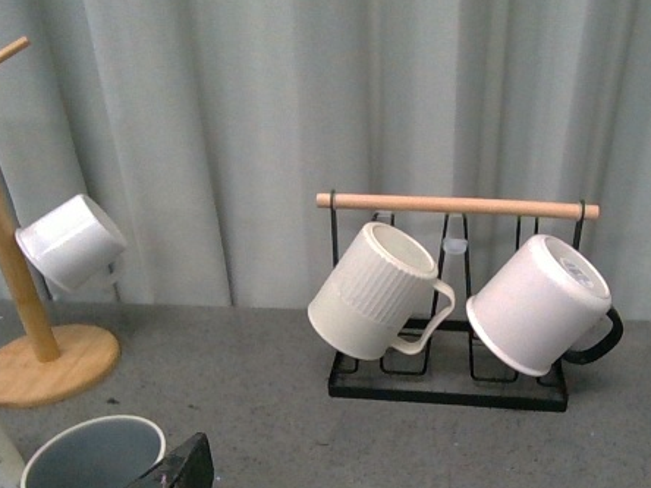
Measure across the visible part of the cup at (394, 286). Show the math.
Physical span ≈ 11.4 cm
Opposite edges: (347, 355), (422, 247)
Apparent span = √((422 − 347)² + (355 − 247)²) = 131 px
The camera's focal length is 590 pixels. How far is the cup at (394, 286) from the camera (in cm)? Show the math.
Depth = focal length × physical span ÷ apparent span = 590 × 11.4 ÷ 131 = 51.3 cm
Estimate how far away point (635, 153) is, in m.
0.620
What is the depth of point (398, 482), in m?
0.466
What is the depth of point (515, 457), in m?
0.490
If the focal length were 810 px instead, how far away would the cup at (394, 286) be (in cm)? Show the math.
Depth = focal length × physical span ÷ apparent span = 810 × 11.4 ÷ 131 = 70.5 cm
